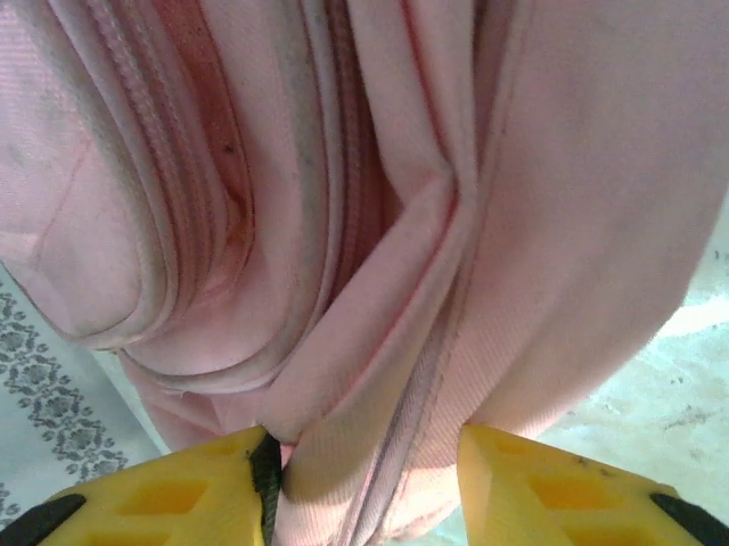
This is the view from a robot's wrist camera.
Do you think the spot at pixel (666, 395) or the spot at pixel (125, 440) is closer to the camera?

spot at pixel (666, 395)

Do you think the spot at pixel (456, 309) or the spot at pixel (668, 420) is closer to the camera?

spot at pixel (456, 309)

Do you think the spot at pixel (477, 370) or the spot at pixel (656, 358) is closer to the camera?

spot at pixel (477, 370)

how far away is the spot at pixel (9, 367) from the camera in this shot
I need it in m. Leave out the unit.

0.66

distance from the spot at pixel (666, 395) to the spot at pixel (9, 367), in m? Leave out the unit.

0.81

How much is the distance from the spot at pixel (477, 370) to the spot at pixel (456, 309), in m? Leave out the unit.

0.02

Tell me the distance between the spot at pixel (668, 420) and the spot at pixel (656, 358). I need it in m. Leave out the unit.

0.03

